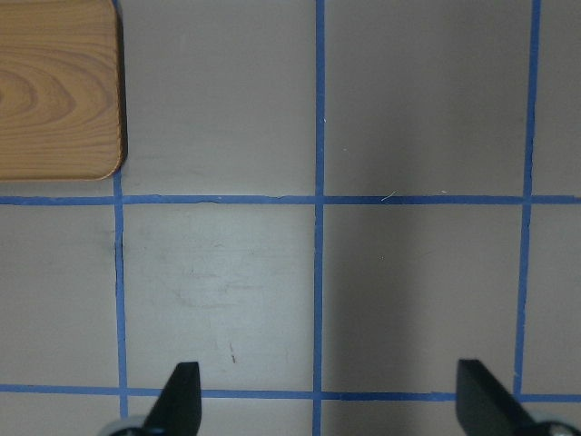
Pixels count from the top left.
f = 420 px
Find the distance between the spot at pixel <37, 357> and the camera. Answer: 52.6 cm
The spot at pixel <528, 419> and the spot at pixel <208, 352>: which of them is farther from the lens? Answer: the spot at pixel <208, 352>
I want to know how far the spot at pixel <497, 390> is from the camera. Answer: 12.2 cm
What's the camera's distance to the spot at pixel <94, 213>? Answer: 51.0 cm
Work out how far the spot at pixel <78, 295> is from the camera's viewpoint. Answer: 51.9 cm
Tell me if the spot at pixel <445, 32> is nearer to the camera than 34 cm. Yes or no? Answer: no
